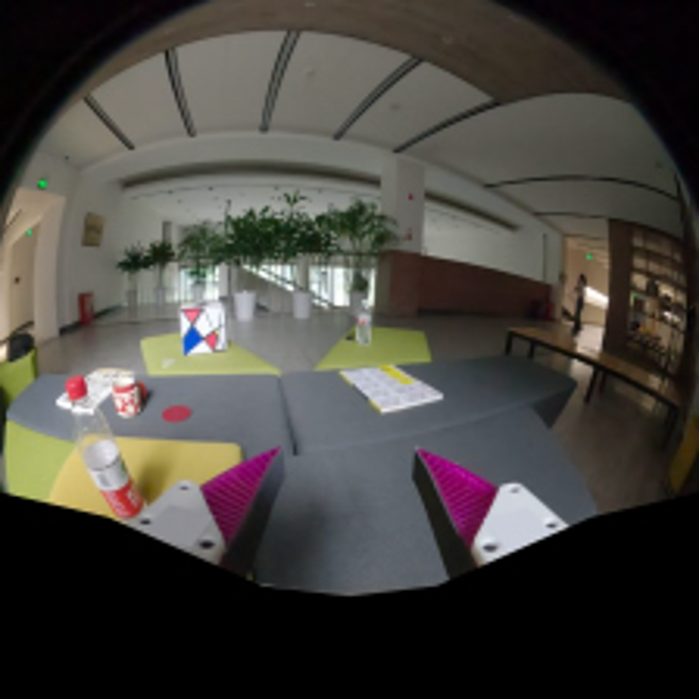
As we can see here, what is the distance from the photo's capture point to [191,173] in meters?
4.240

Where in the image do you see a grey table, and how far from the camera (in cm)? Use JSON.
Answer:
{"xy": [344, 438], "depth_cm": 62.6}

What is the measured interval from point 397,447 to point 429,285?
5.110 metres

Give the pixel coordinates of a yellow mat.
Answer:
(70, 469)

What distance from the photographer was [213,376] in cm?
91.2

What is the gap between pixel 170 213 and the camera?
266.90 inches

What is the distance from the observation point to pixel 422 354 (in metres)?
1.350

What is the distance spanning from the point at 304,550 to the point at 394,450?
1.054ft

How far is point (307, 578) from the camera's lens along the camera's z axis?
0.260 m

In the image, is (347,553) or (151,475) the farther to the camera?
(151,475)

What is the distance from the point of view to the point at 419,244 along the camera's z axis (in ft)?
15.544

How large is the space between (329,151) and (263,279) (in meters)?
2.969

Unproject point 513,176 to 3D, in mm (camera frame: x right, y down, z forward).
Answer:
(3273, -3452, 3855)

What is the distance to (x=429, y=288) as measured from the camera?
5271 millimetres

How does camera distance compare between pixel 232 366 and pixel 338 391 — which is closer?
pixel 338 391

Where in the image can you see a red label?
(126, 500)

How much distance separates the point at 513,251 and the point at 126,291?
12.078m

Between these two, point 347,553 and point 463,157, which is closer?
point 347,553

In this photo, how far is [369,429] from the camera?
671mm

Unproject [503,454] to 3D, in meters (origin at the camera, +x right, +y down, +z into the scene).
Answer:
(0.372, 0.255, 0.547)
